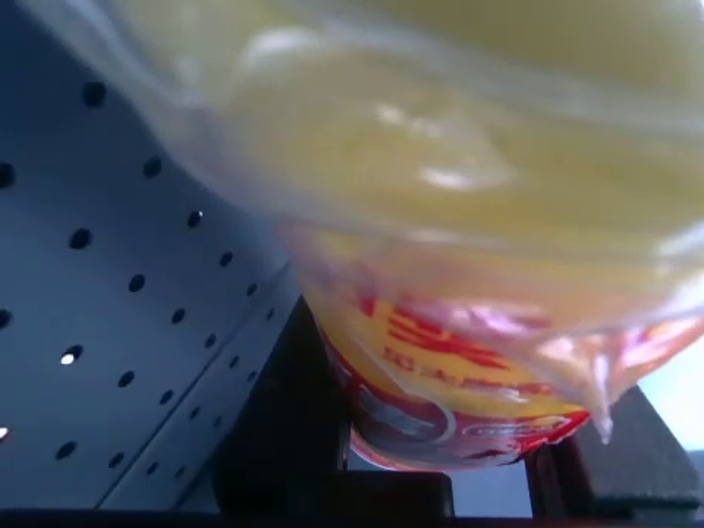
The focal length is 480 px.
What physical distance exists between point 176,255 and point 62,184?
0.042 meters

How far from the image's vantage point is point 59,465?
149mm

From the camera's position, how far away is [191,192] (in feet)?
0.456

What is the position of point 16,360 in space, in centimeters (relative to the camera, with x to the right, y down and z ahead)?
(-8.0, 2.3, 12.2)

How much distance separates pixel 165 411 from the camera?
179 millimetres

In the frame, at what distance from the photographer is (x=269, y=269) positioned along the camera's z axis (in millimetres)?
193

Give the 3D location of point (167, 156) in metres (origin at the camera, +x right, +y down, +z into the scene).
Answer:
(-0.045, -0.027, 0.124)

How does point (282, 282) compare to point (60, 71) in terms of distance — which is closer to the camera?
point (60, 71)

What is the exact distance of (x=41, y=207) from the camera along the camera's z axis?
0.111 m

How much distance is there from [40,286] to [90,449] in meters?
0.066

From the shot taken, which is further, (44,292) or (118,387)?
(118,387)

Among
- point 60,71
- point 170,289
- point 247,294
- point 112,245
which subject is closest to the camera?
point 60,71

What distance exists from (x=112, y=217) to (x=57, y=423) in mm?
62

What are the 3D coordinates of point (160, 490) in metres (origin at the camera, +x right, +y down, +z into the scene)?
(-0.077, 0.092, 0.200)

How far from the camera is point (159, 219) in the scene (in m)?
0.137

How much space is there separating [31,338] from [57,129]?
52 mm

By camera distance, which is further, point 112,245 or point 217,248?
point 217,248

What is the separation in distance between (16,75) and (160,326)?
3.26 inches

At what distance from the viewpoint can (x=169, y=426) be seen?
186 millimetres

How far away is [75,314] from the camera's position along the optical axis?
0.424 ft

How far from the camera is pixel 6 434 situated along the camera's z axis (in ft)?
0.424

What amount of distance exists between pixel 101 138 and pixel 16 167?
1.8 cm

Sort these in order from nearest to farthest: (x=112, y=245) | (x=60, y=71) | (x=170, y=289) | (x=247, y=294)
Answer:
(x=60, y=71) < (x=112, y=245) < (x=170, y=289) < (x=247, y=294)
